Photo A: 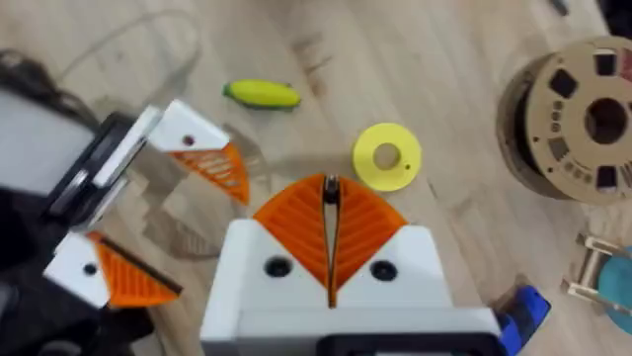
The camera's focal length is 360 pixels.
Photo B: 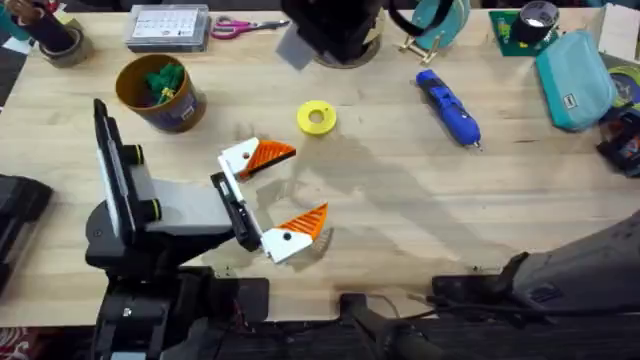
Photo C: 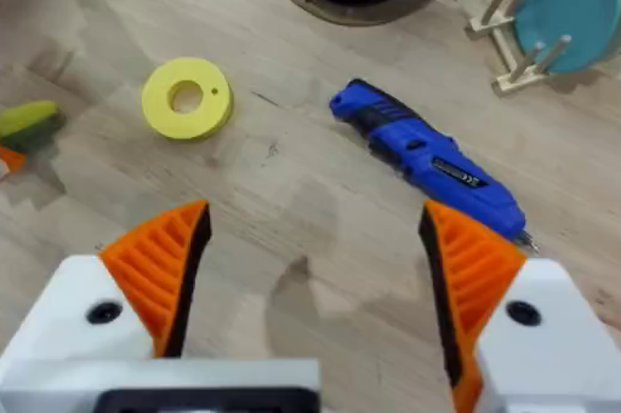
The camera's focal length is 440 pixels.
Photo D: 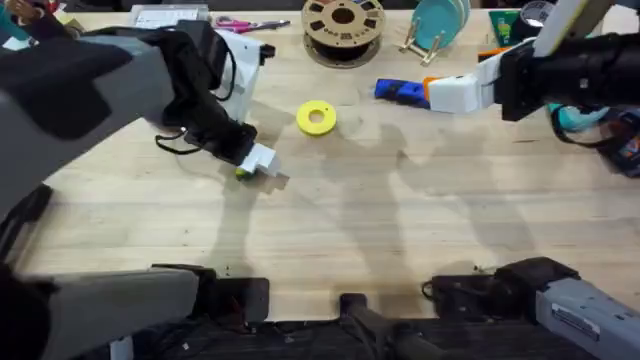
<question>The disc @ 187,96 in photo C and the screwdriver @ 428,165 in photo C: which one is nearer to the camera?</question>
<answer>the screwdriver</answer>
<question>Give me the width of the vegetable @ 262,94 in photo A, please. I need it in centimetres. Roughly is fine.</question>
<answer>roughly 3 cm</answer>
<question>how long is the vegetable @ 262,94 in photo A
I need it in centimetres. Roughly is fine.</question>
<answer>roughly 9 cm</answer>
